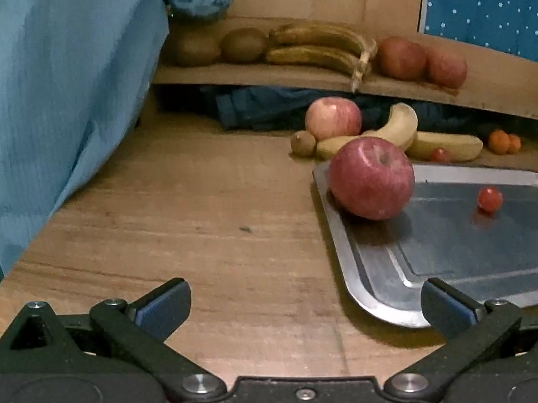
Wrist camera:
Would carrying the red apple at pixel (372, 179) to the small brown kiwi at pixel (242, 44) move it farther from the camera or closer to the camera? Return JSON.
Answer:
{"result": "farther"}
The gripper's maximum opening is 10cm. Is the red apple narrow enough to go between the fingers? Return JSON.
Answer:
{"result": true}
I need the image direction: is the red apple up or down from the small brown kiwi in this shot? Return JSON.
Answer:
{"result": "down"}
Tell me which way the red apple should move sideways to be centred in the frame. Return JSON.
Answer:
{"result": "left"}
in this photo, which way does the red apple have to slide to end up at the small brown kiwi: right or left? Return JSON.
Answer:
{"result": "left"}
